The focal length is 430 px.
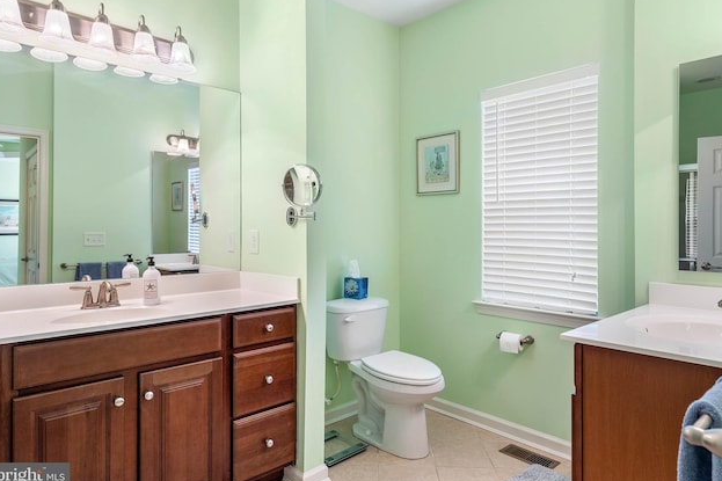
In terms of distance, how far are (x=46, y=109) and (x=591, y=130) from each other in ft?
8.40

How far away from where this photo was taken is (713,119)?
5.83ft

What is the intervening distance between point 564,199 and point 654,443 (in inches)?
52.6

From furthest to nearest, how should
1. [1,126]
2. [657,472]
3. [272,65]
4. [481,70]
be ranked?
1. [481,70]
2. [272,65]
3. [1,126]
4. [657,472]

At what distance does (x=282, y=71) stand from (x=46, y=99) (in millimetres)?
1033

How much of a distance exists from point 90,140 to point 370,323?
1717mm

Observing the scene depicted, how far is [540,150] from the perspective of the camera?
7.92ft

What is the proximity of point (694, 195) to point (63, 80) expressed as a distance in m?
2.75

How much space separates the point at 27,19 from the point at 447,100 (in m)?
2.20

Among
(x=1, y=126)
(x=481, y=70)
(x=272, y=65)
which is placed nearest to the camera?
(x=1, y=126)

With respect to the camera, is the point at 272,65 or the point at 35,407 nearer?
the point at 35,407

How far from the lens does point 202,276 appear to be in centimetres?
233

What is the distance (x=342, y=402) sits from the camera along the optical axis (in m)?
2.84

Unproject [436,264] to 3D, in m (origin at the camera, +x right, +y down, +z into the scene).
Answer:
(0.51, 0.16, 2.92)

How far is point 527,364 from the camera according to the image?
245 centimetres

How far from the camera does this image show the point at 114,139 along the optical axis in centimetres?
205

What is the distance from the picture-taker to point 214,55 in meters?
2.37

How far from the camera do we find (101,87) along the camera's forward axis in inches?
78.9

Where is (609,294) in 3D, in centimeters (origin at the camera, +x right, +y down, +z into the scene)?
(123, 27, 215)

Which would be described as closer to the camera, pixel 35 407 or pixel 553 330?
pixel 35 407

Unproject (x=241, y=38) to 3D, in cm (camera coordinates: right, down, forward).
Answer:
(-67, -113, 244)

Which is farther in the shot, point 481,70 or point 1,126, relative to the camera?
point 481,70

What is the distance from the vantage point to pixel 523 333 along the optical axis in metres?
2.47
